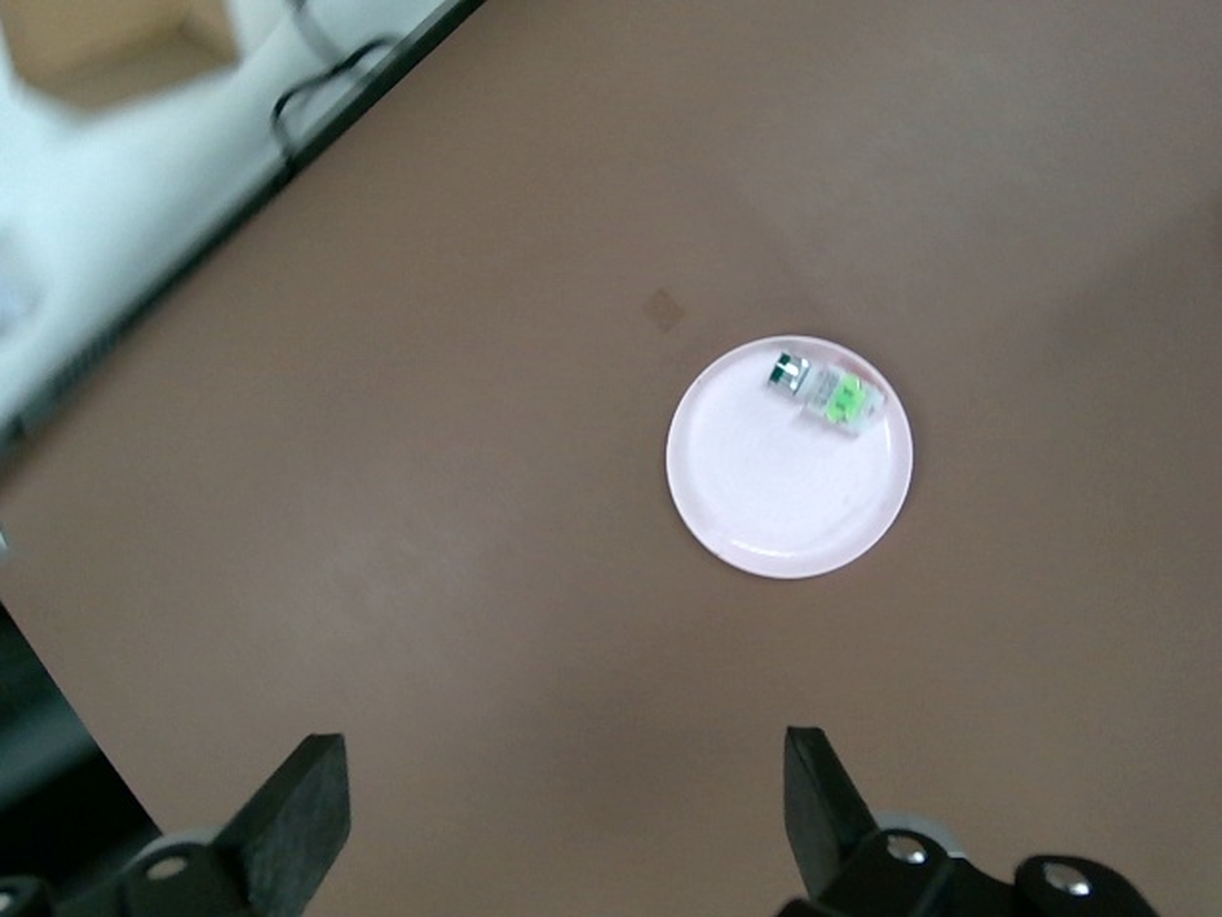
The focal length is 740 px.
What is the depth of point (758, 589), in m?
0.589
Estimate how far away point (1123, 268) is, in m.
0.524
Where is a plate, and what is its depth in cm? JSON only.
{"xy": [787, 495], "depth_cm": 57.9}
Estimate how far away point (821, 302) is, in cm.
56.0
